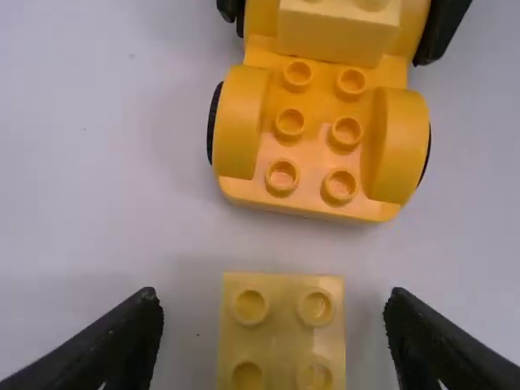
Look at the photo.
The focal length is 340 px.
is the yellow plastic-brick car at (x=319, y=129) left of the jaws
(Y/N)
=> N
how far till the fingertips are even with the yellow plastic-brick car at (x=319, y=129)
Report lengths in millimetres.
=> around 26 millimetres
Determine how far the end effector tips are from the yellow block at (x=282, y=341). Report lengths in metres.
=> around 0.012 metres
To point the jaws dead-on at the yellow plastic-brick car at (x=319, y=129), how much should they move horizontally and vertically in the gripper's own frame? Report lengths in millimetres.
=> 14 millimetres right, then 43 millimetres up
